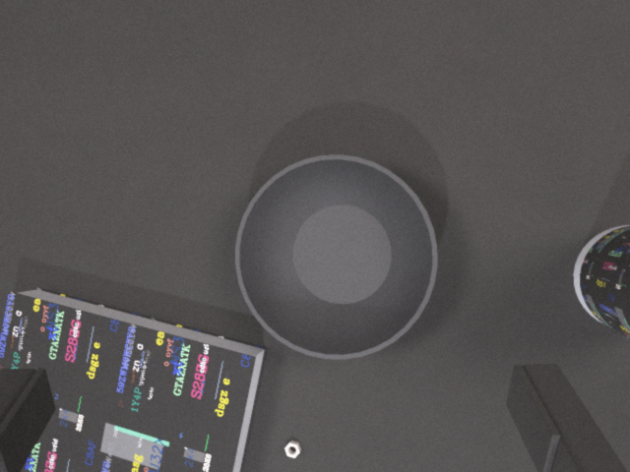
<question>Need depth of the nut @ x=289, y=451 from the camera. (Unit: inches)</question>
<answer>I'd estimate 15.7 inches.</answer>
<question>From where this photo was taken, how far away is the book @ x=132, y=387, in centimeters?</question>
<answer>Roughly 39.3 centimeters from the viewpoint.</answer>
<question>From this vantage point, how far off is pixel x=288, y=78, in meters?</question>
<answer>I'd estimate 0.397 meters.</answer>
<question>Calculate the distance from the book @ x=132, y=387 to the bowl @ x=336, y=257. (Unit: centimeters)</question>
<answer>Estimated: 17.3 centimeters.</answer>
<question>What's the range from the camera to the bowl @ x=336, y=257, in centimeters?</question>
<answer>The camera is 38.8 centimeters from the bowl @ x=336, y=257.</answer>
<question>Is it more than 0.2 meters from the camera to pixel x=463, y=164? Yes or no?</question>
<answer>Yes.</answer>
